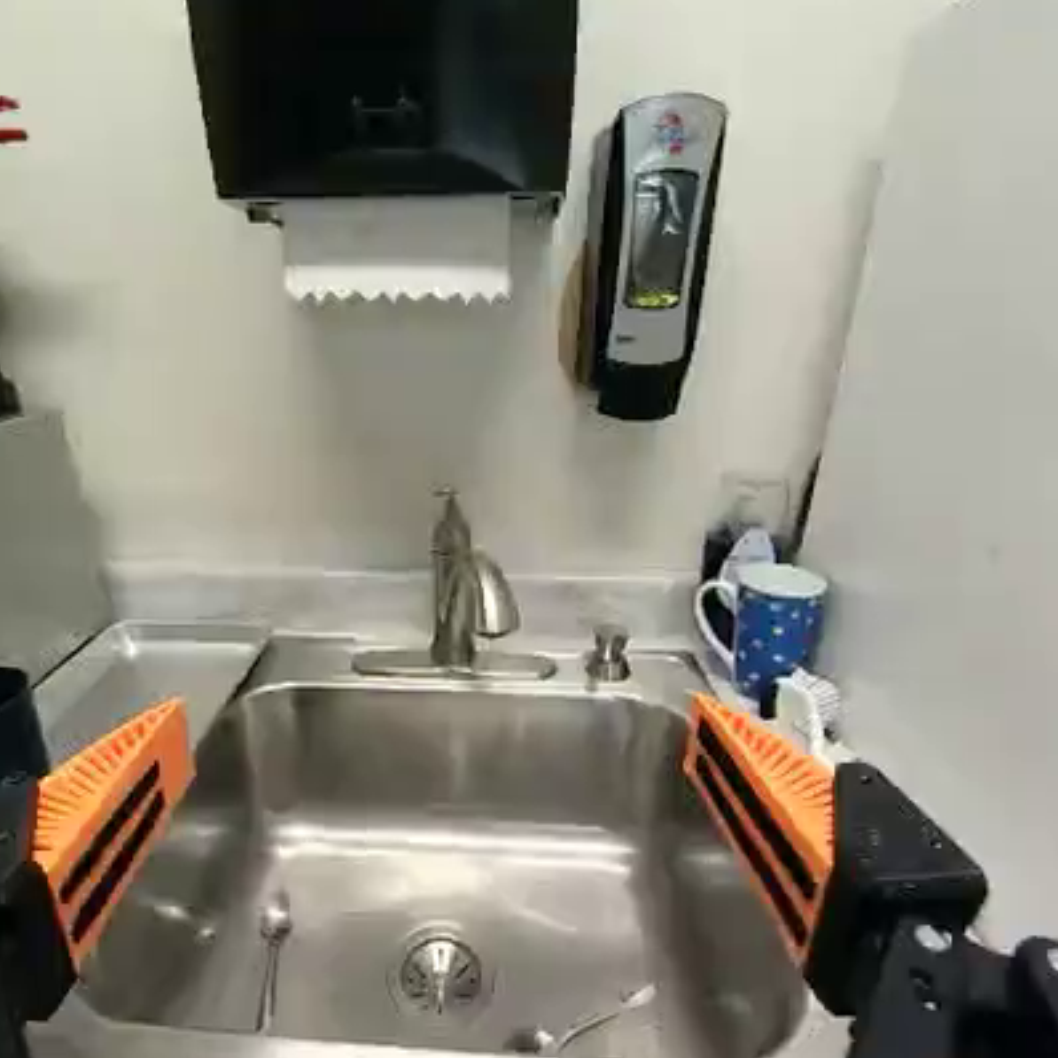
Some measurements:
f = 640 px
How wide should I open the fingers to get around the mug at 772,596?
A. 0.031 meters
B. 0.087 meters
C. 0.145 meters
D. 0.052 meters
C. 0.145 meters
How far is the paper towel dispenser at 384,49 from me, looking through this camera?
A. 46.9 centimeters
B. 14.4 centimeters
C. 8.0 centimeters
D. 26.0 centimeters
A. 46.9 centimeters
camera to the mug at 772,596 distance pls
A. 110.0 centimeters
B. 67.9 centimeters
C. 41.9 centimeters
B. 67.9 centimeters
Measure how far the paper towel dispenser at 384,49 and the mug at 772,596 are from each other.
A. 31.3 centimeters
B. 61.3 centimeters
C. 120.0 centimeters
B. 61.3 centimeters
